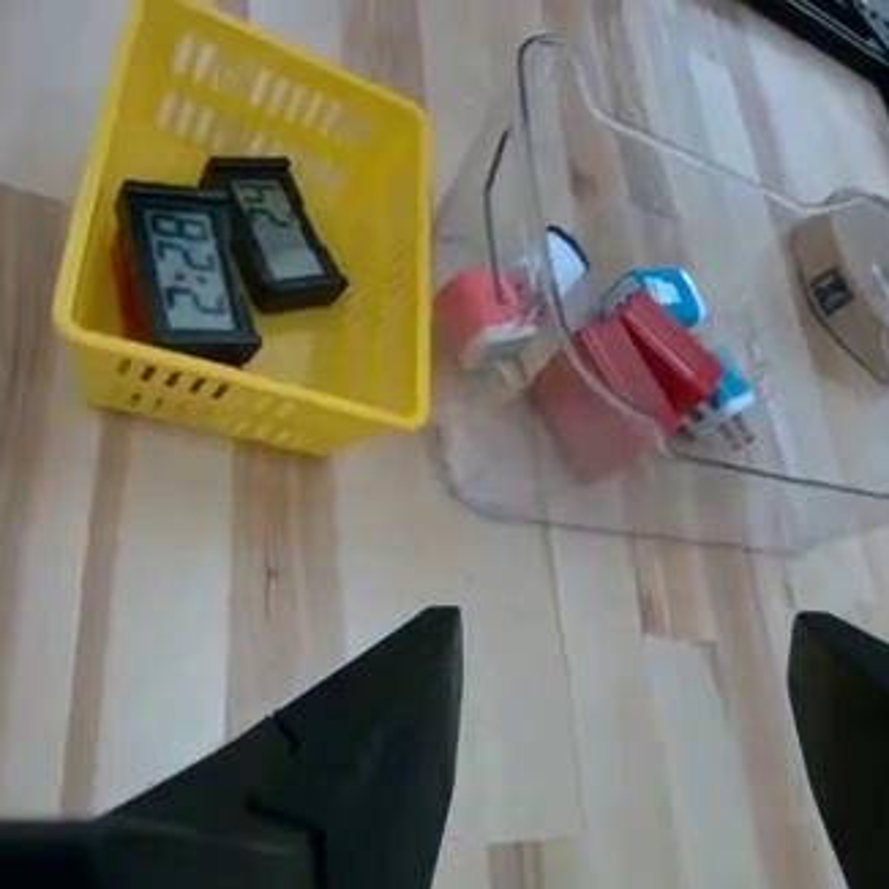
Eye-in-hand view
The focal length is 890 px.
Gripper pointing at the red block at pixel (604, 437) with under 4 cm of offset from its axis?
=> no
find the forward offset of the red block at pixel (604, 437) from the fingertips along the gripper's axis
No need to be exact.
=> 26 cm
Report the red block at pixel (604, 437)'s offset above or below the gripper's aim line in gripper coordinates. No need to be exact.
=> down 5 cm
